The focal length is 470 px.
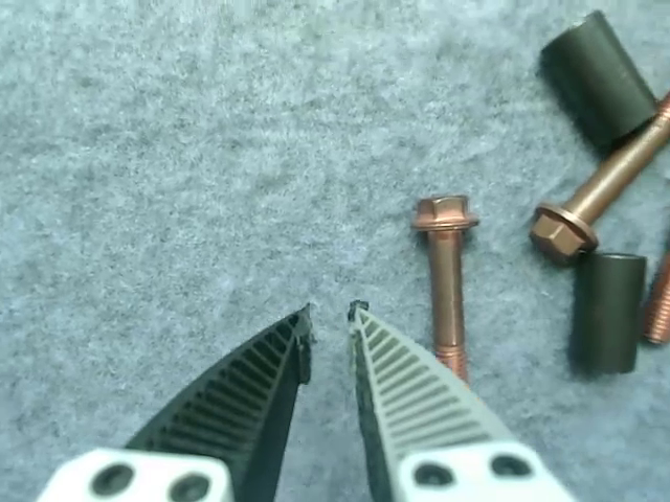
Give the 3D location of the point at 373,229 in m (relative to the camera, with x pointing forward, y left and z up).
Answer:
(0.153, -0.012, 0.007)

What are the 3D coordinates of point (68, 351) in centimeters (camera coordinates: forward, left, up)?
(16.5, 9.3, -3.6)

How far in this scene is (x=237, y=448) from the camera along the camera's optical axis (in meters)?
0.084

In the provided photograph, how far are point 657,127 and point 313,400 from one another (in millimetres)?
133

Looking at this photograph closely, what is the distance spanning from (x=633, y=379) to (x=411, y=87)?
0.115 m

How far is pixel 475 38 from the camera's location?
14.8cm

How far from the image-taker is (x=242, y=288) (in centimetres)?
15.8

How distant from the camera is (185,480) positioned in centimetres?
7.2

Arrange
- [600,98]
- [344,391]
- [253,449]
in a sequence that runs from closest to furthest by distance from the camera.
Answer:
[253,449], [600,98], [344,391]

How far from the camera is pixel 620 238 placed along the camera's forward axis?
14.6 cm

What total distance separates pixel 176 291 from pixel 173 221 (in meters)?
0.024

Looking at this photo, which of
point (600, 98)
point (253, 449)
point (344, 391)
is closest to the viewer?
point (253, 449)

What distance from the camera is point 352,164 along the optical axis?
15.3 cm

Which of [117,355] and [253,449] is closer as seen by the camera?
[253,449]

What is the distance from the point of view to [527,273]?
0.490 feet

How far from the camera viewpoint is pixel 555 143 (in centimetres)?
14.7

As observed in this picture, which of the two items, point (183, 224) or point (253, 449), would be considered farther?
point (183, 224)

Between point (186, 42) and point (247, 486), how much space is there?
0.453 ft

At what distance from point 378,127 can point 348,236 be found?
0.037 m

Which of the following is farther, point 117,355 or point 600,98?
point 117,355

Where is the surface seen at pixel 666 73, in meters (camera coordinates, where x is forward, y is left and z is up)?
(0.143, -0.101, 0.054)

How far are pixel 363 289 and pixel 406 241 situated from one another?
2.1 cm

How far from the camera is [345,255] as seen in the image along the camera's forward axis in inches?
6.08
